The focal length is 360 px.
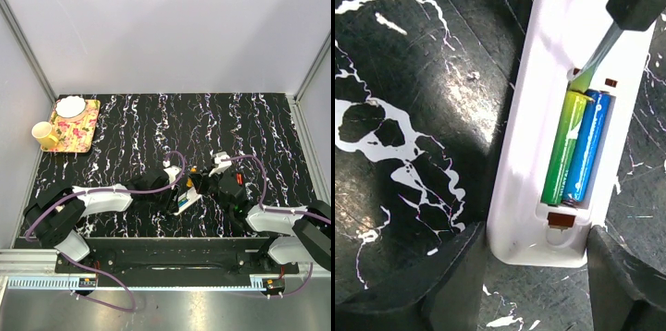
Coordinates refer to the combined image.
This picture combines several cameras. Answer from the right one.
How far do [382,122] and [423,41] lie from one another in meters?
0.033

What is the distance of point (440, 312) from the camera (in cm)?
7.9

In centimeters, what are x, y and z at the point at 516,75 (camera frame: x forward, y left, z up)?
(14.5, -0.7, 3.6)

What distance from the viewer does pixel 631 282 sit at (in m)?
0.081

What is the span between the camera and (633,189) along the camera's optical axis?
0.551 ft

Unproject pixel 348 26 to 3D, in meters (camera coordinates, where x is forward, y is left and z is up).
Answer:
(0.129, 0.051, 0.047)

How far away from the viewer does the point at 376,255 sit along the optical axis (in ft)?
0.474

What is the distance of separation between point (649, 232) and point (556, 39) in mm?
108

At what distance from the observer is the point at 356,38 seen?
0.427 feet

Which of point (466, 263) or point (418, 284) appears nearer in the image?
point (418, 284)

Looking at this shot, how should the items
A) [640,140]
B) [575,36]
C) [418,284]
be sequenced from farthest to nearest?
[640,140], [575,36], [418,284]

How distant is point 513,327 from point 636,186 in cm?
8.9

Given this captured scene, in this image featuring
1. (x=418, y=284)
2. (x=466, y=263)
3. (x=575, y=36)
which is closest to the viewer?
(x=418, y=284)

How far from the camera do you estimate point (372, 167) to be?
0.139m

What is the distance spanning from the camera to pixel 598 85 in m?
0.132

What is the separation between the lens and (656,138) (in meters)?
0.166

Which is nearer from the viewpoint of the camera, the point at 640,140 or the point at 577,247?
the point at 577,247

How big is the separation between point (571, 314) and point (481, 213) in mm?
71

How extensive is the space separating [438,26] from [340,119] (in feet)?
0.158

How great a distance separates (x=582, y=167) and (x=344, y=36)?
94mm

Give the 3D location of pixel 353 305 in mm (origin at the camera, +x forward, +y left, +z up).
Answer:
(70, 28, -27)

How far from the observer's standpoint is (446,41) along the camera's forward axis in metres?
0.137

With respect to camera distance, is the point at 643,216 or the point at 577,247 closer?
the point at 577,247
